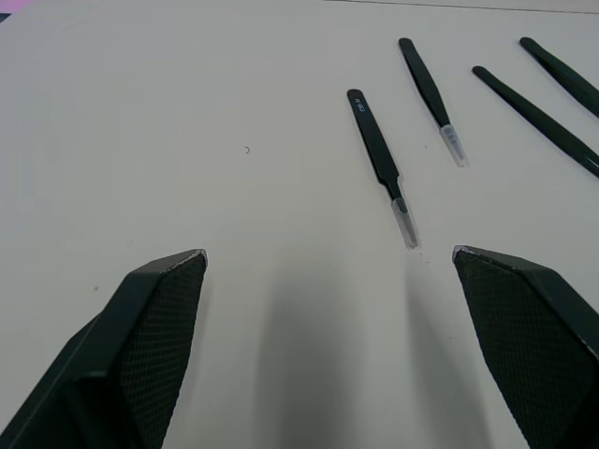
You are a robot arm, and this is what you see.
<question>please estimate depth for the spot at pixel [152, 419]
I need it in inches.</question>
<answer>Looks like 3 in.</answer>
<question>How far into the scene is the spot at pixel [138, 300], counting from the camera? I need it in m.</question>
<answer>Roughly 0.07 m from the viewpoint.</answer>
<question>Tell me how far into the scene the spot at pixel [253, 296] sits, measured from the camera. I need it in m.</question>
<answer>That's 0.13 m.</answer>
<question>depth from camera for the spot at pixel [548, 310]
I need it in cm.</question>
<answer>About 6 cm from the camera.</answer>
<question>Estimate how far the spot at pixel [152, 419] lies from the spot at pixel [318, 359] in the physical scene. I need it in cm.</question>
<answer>Approximately 6 cm.</answer>
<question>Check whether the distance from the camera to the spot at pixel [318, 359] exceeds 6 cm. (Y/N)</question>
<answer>Y</answer>
